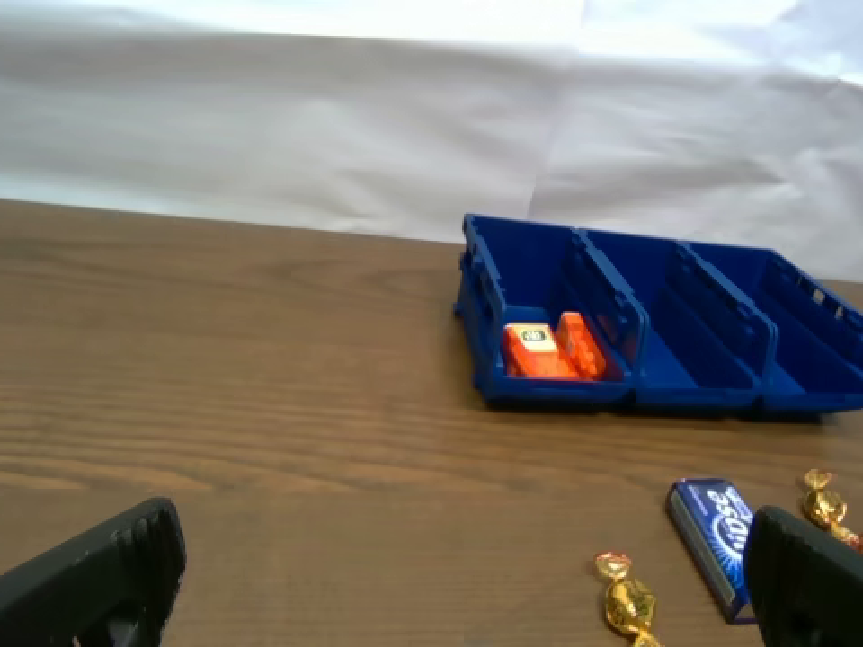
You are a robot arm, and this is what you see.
(1) How much more forward travel do the fingers need to be level with the gold-wrapped candy at (630, 601)?
Solution: 122 millimeters.
(2) Find the left/right offset of the gold-wrapped candy at (630, 601) relative to the tips of the gripper.
Solution: Right 77 millimeters.
(3) how far up or down should you move the gripper, in its own frame, to line up on the gold-wrapped candy at (630, 601)?
Solution: Down 166 millimeters.
